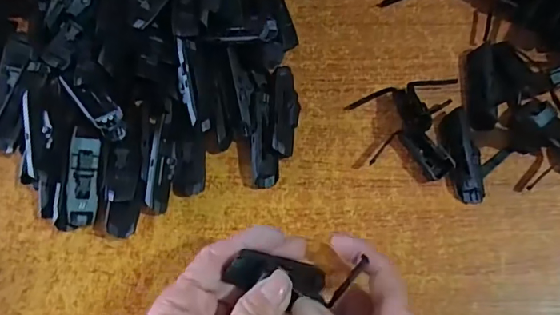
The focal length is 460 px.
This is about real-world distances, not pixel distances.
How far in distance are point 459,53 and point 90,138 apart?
30.3 centimetres

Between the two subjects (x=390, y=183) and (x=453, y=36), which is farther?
(x=453, y=36)

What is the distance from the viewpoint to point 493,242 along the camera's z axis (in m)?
0.33

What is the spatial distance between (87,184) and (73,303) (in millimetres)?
86

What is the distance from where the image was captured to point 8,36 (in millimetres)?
380

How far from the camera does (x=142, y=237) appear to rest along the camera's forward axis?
34.5cm

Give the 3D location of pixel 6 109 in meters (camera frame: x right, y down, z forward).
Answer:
(-0.209, -0.036, 0.352)

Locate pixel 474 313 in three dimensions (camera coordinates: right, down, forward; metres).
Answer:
(0.134, 0.108, 0.317)

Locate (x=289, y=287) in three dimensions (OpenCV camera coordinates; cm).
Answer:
(0.5, 7.1, 25.2)

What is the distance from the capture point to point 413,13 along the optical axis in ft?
1.31

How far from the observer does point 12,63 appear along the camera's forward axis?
364 millimetres

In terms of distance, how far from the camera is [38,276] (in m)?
0.34

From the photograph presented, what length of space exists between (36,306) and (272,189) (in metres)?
0.19

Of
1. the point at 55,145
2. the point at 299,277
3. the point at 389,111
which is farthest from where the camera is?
the point at 389,111

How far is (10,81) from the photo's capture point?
1.165 feet

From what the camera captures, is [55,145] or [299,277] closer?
[299,277]

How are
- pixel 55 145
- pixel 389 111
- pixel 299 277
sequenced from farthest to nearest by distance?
pixel 389 111
pixel 55 145
pixel 299 277

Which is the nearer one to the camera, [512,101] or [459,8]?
[512,101]

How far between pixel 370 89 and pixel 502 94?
0.10 meters

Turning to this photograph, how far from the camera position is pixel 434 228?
1.102 feet

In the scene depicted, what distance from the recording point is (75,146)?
0.34 m

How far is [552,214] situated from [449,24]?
175 mm

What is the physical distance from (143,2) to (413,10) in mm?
226
